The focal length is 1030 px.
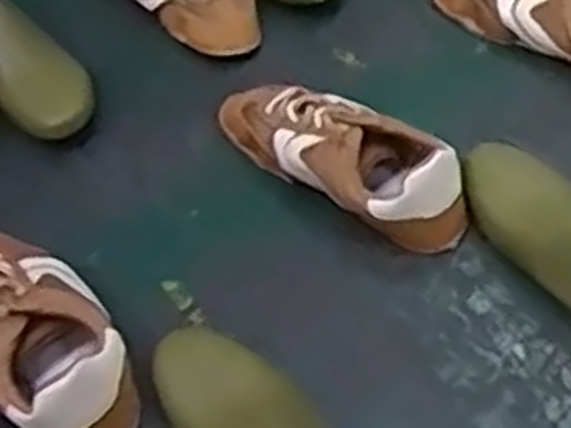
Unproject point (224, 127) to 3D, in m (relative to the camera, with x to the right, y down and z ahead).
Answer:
(-0.053, -0.076, 0.901)

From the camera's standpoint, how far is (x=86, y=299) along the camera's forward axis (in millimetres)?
779

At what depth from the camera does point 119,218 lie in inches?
34.31

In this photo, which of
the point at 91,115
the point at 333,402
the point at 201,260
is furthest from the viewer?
the point at 91,115

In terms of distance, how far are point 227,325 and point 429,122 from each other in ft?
0.918

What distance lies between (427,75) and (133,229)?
1.029ft

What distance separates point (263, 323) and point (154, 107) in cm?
25.0

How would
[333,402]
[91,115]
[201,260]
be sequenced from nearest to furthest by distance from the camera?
[333,402], [201,260], [91,115]

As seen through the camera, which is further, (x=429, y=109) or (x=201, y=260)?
(x=429, y=109)

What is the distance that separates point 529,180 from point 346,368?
198mm

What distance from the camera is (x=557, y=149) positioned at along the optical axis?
2.914ft

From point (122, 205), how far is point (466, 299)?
29.7 centimetres

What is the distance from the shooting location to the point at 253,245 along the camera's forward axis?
0.834m

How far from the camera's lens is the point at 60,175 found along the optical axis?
0.896 m

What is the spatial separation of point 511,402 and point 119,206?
35.9 cm

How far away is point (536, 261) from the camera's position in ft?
2.515

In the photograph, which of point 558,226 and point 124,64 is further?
point 124,64

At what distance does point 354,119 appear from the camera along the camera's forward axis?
0.822m

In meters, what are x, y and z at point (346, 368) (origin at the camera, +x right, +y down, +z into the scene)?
(0.045, 0.112, 0.760)

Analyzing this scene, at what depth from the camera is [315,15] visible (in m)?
1.016

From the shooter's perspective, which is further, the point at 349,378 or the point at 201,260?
the point at 201,260

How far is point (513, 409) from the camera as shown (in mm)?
731

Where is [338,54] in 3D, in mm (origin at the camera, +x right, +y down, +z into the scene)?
(50, -152, 971)
